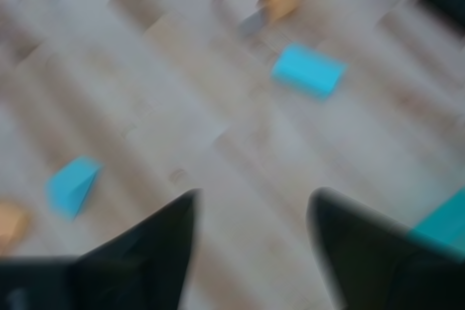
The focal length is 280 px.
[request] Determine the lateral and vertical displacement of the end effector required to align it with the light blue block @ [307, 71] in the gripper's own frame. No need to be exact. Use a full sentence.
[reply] To face the light blue block @ [307, 71] head-on, the hand should translate 7 cm right and 4 cm up.
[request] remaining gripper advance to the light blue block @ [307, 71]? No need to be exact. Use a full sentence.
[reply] The axial distance from the jaws to the light blue block @ [307, 71] is 19 cm.
